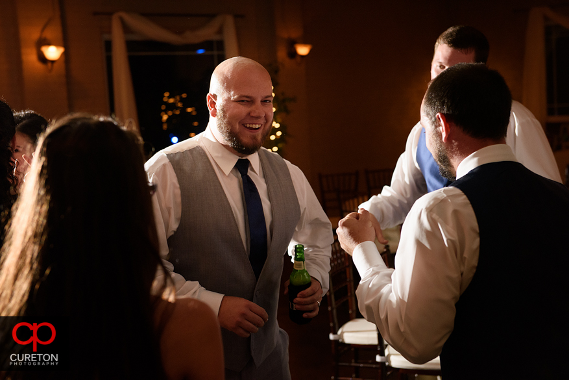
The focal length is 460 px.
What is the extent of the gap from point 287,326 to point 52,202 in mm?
3467

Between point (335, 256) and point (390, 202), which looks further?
point (335, 256)

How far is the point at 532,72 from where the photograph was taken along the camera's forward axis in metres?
7.91

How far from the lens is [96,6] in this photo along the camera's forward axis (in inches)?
256

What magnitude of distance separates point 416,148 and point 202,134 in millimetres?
1040

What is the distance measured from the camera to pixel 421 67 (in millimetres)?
8328

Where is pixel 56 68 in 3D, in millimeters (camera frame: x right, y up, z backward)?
(-3042, 1621, -6184)

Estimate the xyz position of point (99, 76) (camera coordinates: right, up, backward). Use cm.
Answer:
(-263, 162, -659)

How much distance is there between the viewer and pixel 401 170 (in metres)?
2.35

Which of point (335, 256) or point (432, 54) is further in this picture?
point (432, 54)

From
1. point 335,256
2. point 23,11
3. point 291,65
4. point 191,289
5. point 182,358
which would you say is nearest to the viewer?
point 182,358

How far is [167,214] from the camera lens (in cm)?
162

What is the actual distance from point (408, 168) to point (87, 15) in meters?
5.82

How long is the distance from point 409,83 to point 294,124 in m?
2.40

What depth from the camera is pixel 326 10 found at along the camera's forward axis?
7711mm

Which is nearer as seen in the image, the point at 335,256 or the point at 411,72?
the point at 335,256

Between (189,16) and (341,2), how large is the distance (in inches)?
102

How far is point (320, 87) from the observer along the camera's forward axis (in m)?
7.78

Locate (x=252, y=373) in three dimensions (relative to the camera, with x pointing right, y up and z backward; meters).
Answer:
(-0.12, -0.67, -1.69)

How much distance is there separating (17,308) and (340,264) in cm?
211

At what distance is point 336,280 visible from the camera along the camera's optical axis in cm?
550

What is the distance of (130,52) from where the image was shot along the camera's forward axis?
23.0 feet

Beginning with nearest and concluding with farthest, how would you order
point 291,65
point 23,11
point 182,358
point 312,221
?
1. point 182,358
2. point 312,221
3. point 23,11
4. point 291,65
